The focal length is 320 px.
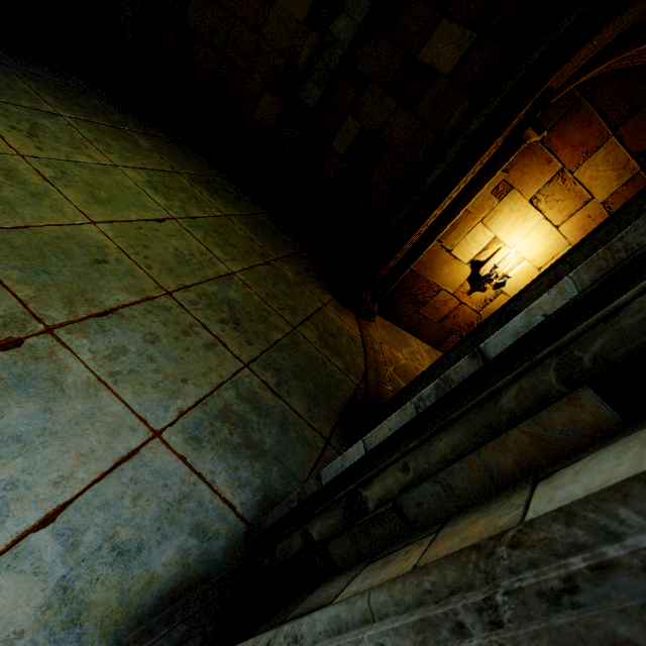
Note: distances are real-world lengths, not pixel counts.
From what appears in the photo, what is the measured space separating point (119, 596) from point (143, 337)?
1800 millimetres

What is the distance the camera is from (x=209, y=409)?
2709 mm

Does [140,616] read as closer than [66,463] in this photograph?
Yes

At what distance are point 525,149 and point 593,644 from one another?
5.88m

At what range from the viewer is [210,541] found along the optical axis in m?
2.06

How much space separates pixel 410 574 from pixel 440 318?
625 centimetres

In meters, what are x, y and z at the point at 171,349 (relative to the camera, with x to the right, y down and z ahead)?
(-1.36, 0.24, 2.90)

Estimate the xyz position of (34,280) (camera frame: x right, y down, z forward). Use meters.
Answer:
(-2.32, -0.34, 2.60)

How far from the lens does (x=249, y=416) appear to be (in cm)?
290

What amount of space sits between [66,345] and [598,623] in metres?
2.99

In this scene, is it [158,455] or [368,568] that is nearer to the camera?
[368,568]

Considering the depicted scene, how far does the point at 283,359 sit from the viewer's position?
3.70 m

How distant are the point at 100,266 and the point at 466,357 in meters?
3.31

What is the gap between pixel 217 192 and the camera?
5.85m

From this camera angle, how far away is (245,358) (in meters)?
3.37

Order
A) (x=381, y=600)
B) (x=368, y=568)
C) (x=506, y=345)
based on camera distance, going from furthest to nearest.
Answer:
(x=368, y=568), (x=506, y=345), (x=381, y=600)

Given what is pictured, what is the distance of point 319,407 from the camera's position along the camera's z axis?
3510 millimetres

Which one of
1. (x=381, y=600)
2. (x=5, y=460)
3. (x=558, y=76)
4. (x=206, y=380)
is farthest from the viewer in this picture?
(x=558, y=76)

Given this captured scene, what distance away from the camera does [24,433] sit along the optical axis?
74.5 inches

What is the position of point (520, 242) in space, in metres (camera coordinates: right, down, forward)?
(3.40, -1.38, 5.56)

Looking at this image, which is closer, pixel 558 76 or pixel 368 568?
pixel 368 568

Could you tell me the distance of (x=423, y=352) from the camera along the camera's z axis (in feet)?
21.2

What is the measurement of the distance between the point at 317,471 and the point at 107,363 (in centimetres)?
195
